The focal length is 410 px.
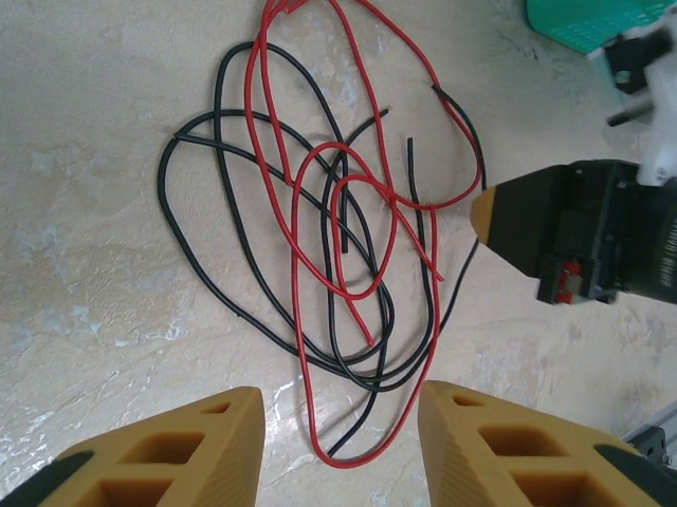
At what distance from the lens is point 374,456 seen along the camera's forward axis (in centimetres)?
24.2

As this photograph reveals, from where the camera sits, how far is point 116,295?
17.2 cm

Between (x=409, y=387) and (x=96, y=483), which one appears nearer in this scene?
(x=96, y=483)

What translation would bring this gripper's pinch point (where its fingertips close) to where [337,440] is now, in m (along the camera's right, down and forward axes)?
(0.001, 0.073, 0.137)

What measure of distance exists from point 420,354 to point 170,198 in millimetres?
171

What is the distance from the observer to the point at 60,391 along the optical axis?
0.524 ft

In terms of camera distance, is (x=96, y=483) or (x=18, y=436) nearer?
(x=96, y=483)

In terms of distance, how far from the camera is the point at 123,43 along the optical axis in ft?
0.57

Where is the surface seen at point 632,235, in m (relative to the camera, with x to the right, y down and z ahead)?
(0.131, -0.007, 0.180)

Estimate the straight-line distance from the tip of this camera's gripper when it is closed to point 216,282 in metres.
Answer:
0.12

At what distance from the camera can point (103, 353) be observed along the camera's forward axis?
6.62 inches

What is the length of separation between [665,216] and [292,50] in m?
0.19

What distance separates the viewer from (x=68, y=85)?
16.4 centimetres

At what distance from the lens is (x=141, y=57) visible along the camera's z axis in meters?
0.18

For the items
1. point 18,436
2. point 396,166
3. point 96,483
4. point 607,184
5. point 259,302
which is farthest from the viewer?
point 396,166

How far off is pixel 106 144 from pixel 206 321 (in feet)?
0.29

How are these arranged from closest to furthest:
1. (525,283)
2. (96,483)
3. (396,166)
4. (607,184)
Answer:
1. (96,483)
2. (607,184)
3. (396,166)
4. (525,283)

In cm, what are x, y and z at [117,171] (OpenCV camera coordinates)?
(-9.1, -3.4, 17.3)

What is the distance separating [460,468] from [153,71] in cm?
19.2

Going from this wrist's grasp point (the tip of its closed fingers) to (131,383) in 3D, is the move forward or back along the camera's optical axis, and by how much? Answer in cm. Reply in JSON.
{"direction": "forward", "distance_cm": 8.0}

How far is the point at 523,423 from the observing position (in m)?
0.07

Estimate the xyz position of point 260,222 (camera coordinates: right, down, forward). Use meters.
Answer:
(-0.037, -0.014, 0.209)

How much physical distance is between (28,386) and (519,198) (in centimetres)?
24.0

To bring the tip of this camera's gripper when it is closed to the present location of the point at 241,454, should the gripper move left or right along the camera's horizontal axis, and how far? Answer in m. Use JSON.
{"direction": "left", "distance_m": 0.018}

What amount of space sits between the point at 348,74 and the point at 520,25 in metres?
0.20

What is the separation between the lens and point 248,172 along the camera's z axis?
0.21 m

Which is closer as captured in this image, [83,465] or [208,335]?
[83,465]
